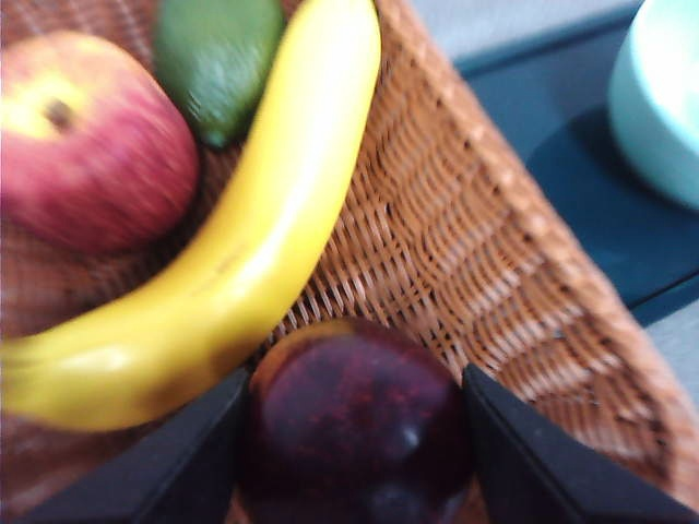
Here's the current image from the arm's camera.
(1) To retreat from the red apple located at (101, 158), should a gripper at the image's centre head left or right in the picture?
Solution: right
(2) If the gripper swept sideways toward the red apple, which of its sides, right or left, would the gripper reach first, as seen from the camera?
Solution: right
